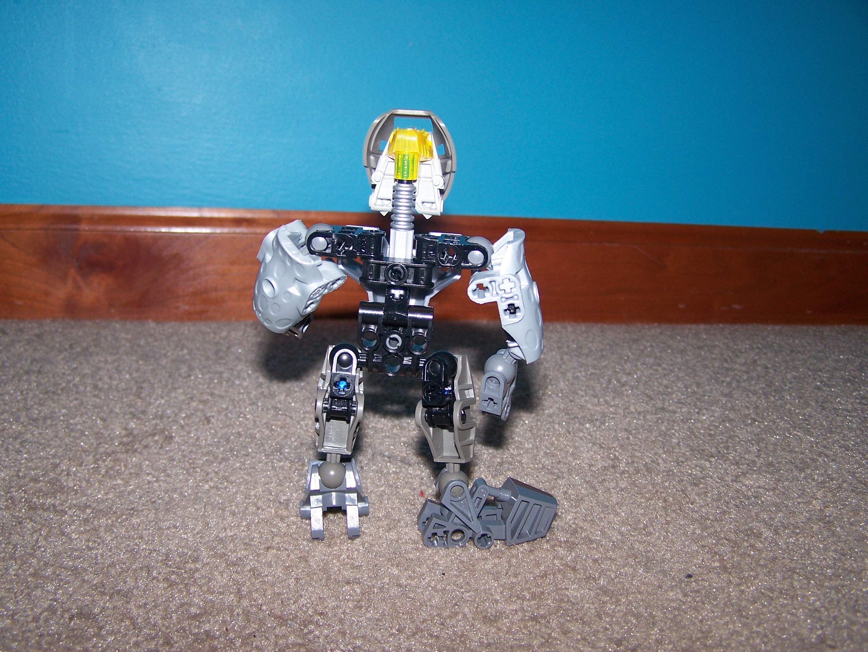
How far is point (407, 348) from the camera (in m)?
0.287
